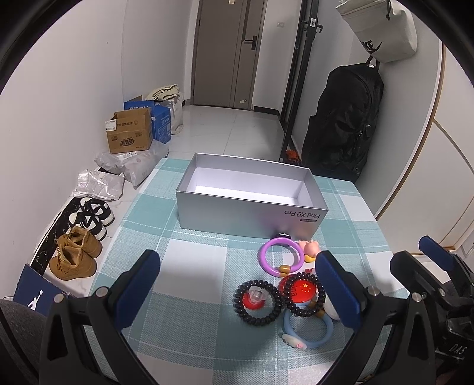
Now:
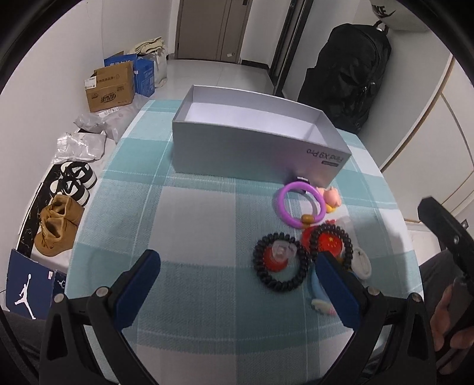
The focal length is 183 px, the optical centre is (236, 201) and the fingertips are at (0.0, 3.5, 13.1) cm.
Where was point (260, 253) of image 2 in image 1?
[240, 295]
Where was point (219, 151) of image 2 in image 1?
[214, 214]
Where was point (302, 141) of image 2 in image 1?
[282, 204]
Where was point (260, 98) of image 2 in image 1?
[254, 163]
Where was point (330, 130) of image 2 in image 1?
[314, 187]
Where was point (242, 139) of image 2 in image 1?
[231, 205]
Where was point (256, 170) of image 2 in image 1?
[245, 228]
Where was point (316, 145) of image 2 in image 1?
[293, 207]
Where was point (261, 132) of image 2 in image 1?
[245, 199]
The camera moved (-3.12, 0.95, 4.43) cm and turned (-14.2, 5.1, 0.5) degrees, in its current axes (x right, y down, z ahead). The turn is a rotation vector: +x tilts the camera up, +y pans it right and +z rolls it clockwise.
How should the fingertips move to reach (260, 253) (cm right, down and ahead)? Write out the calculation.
Same point in image 1: (240, 295)
Lens distortion: small
Without the rotation = (240, 295) rotated by (14.2, -5.1, -0.5) degrees = (225, 243)
Shift in x = 225 − 260 = -35 px
Pixels from centre = 225 − 236 = -11 px
Depth = (focal length × move right − pixels from centre × move ahead) ÷ shift = (183 × (-3.12) − (-11) × 4.43) ÷ (-35) = (-570.96 − (-48.73)) ÷ (-35) = -522.23 ÷ (-35) = 14.9 cm
Right of the camera = (x − centre x) × depth ÷ focal length = (260 − 236) × 14.9 ÷ 183 = 2.0 cm
Down from the camera = (y − centre y) × depth ÷ focal length = (253 − 201) × 14.9 ÷ 183 = 4.2 cm
From the fingertips = (right, down, depth) − fingertips = (2.0, 4.2, 14.9) − (0.0, 3.5, 13.1) = (2.0, 0.7, 1.8) cm
Between the fingers? no
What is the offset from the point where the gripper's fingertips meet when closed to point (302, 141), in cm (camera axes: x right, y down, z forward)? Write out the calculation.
Same point in image 1: (282, 204)
Lens distortion: too large to triangulate
Estimated depth ≈ 15.4 cm
Right of the camera ≈ 6.1 cm
Down from the camera ≈ -5.6 cm
From the fingertips = (right, down, depth) − fingertips = (6.1, -5.6, 15.4) − (0.0, 3.5, 13.1) = (6.1, -9.1, 2.3) cm
Between the fingers? no
